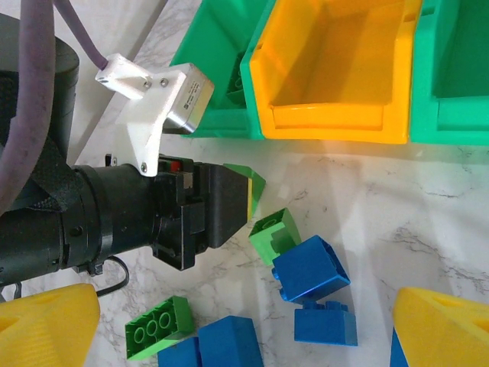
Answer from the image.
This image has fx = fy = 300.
On a mirror-reversed display of this view, which side of the green brick at (258, 183) would the green lego at (160, 328) show up on, right or left?

right

To drag the green lego at (160, 328) toward the middle of the image, which side of it do you hold, right or left?

right

Reading the photo row by row from the top, which of the green brick at (258, 183) or the green lego at (160, 328) would you reach first?

the green brick

After spinning the image half a turn, is the yellow bin at (331, 60) on the left-hand side?

yes

